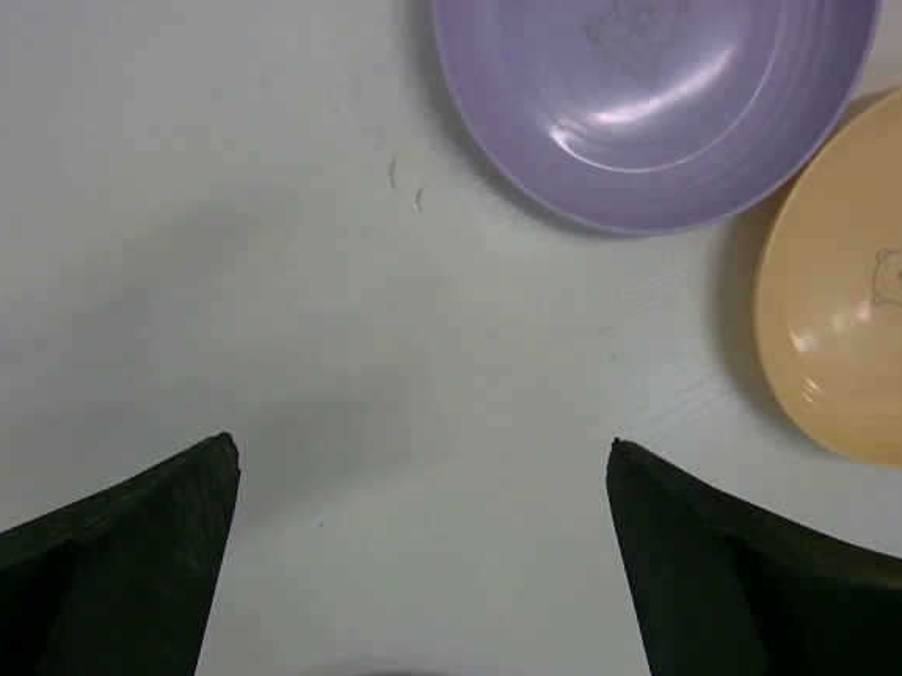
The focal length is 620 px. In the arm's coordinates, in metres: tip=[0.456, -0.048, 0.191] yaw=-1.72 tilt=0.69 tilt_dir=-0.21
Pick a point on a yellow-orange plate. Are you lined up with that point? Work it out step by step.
Yellow-orange plate: at (872, 314)
Going straight down, the gripper lands at: (424, 351)
Offset right in the image ~ 0.241 m
Offset up in the image ~ 0.017 m
Image right, in the arm's axes = (cos(yaw), sin(yaw)) = (cos(-1.72), sin(-1.72)) = (-0.149, -0.989)
Image up, in the arm's axes = (-sin(yaw), cos(yaw)) = (0.989, -0.149)
Move = offset right * image right + offset up * image up = 0.241 * (-0.149, -0.989) + 0.017 * (0.989, -0.149) = (-0.019, -0.241) m
New position = tip + move = (0.456, -0.048) + (-0.019, -0.241) = (0.437, -0.289) m
Distance to move = sqrt((-0.019)**2 + (-0.241)**2) = 0.242 m
Lined up (within 0.02 m)? 0.242 >= 0.02, so no
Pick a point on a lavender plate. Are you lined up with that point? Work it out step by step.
Lavender plate: at (653, 94)
Going straight down, the gripper lands at: (424, 351)
Offset right in the image ~ 0.111 m
Offset up in the image ~ 0.123 m
Image right, in the arm's axes = (cos(yaw), sin(yaw)) = (cos(-1.72), sin(-1.72)) = (-0.149, -0.989)
Image up, in the arm's axes = (-sin(yaw), cos(yaw)) = (0.989, -0.149)
Move = offset right * image right + offset up * image up = 0.111 * (-0.149, -0.989) + 0.123 * (0.989, -0.149) = (0.105, -0.128) m
New position = tip + move = (0.456, -0.048) + (0.105, -0.128) = (0.561, -0.176) m
Distance to move = sqrt(0.105**2 + (-0.128)**2) = 0.166 m
Lined up (within 0.02 m)? 0.166 >= 0.02, so no
